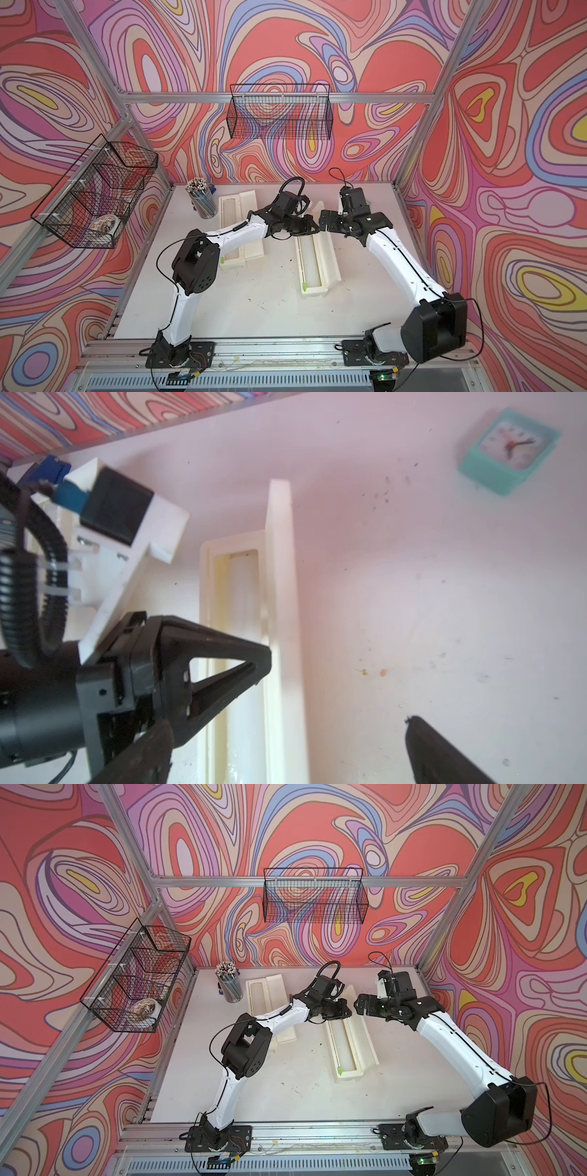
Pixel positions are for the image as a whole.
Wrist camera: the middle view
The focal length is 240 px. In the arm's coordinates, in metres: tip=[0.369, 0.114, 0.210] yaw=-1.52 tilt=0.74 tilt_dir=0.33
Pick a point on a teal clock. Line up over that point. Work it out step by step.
Teal clock: pixel (510, 450)
Where the gripper would land: (336, 682)
Offset right in the image ≈ 0.204 m
Offset up in the image ≈ 0.239 m
Image right, in the arm's axes = (cos(yaw), sin(yaw)) = (cos(-1.52), sin(-1.52)) = (0.051, -0.999)
Image up, in the arm's axes = (-sin(yaw), cos(yaw)) = (0.999, 0.051)
Move = offset right × image right + offset up × image up = 0.204 × (0.051, -0.999) + 0.239 × (0.999, 0.051) = (0.249, -0.192) m
Goal = tip + move = (0.369, 0.114) + (0.249, -0.192) = (0.618, -0.078) m
Distance to move = √(0.249² + (-0.192)²) = 0.314 m
Lined up already (within 0.02 m)? 0.314 ≥ 0.02, so no
